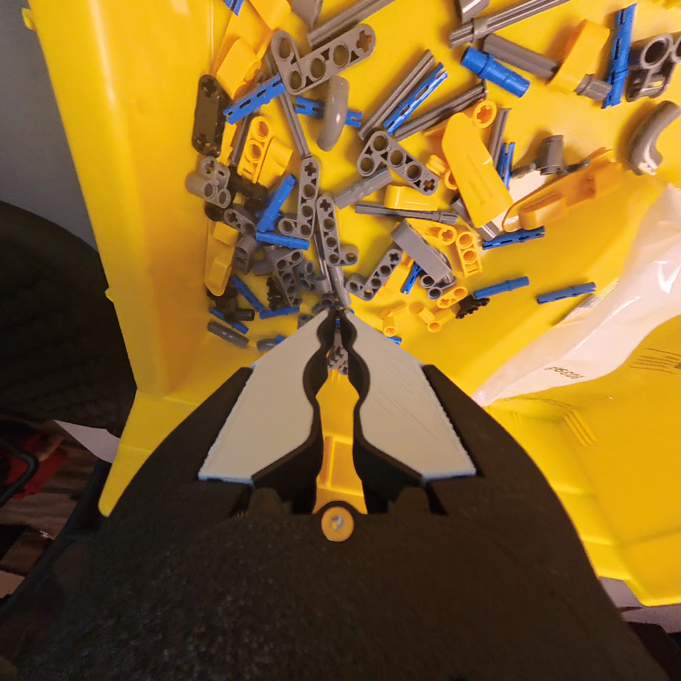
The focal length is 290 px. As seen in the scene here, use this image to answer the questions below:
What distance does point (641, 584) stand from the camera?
15.5 centimetres

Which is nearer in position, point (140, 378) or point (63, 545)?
point (140, 378)

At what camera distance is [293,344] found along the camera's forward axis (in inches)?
4.19

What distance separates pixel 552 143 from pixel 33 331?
0.890ft

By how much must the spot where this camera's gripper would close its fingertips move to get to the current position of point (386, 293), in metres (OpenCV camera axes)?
(0.024, -0.010, -0.002)

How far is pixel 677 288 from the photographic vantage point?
93 mm

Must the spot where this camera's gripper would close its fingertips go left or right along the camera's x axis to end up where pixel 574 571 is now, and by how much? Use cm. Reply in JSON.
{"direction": "right", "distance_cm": 4.0}

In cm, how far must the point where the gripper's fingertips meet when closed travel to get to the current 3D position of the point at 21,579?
486.9

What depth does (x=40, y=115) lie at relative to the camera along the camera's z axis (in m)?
0.115

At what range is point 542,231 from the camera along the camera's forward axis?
0.121 meters

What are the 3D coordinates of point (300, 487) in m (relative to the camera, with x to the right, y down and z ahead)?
(-0.010, 0.038, 0.074)

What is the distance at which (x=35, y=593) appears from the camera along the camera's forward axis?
61.3cm

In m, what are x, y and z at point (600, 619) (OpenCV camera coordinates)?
(0.040, 0.043, 0.044)

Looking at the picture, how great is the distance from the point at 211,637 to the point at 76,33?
0.385 ft

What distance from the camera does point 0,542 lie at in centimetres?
265.4

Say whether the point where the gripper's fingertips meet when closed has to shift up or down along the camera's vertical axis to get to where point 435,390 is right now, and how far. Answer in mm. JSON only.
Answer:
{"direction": "down", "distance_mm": 30}

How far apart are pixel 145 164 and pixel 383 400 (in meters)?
0.100

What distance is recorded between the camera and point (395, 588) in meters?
0.044

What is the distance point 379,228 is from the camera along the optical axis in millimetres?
130

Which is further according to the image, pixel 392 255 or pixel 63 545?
pixel 63 545

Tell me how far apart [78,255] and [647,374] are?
322 millimetres

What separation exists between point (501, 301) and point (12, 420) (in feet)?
7.879

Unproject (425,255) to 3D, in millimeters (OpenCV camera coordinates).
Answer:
(36, -36, 123)

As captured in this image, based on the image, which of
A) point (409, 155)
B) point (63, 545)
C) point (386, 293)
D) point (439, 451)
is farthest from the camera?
point (63, 545)

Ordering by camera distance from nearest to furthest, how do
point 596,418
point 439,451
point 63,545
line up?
point 439,451 → point 596,418 → point 63,545

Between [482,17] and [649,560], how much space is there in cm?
25.8

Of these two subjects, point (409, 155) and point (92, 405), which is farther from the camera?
point (92, 405)
